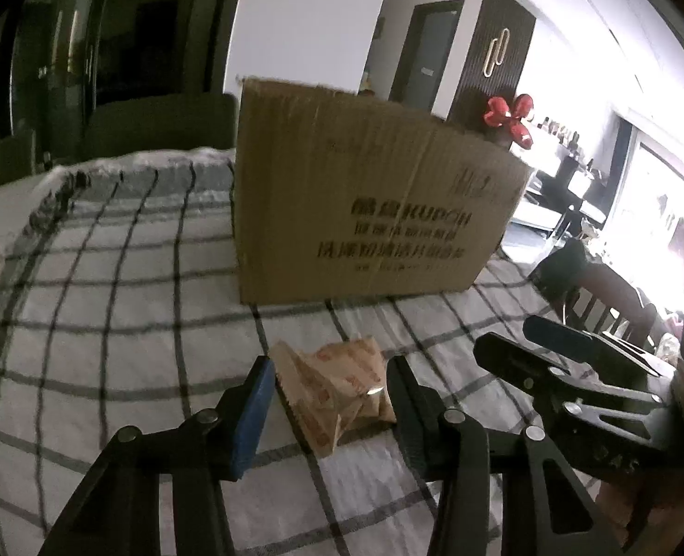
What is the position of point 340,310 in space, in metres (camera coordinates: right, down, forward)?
(-0.001, 0.026, 0.229)

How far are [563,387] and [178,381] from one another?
20.1cm

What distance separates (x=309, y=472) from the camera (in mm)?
129

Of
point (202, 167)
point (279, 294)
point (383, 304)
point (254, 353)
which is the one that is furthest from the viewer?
point (202, 167)

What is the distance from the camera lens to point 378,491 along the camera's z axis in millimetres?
126

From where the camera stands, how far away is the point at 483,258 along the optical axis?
252 mm

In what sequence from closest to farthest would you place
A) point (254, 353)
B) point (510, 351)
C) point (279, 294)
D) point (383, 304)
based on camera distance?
1. point (510, 351)
2. point (254, 353)
3. point (279, 294)
4. point (383, 304)

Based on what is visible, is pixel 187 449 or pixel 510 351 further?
pixel 510 351

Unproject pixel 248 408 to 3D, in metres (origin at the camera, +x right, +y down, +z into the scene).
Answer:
(-0.029, 0.040, 0.078)

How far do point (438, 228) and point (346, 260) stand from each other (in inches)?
2.94

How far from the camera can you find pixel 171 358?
15.9cm

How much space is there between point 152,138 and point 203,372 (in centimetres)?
53.0

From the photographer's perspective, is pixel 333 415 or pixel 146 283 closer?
pixel 333 415

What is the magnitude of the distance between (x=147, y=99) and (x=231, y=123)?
21.3 cm

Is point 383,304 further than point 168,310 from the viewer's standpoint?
Yes

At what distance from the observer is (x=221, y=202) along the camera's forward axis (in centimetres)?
31.7

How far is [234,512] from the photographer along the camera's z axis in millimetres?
101

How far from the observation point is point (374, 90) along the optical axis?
10.294 ft

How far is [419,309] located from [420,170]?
0.130m

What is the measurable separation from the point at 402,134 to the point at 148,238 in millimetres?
251

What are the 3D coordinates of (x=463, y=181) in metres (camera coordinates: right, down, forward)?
(0.086, -0.068, 0.181)

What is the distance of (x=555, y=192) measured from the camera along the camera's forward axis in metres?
2.701

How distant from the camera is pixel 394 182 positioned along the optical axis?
0.549ft
